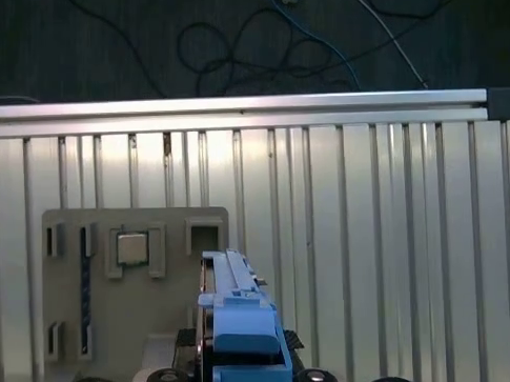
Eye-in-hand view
Measured across, the small silver chip at pixel (133, 247) comes to 3.2cm.
The segment joining the grey fixture plate at pixel (135, 287) and the disk at pixel (237, 345) has a length of 36.7cm.
The disk at pixel (237, 345) lies at roughly 11.6cm from the camera.
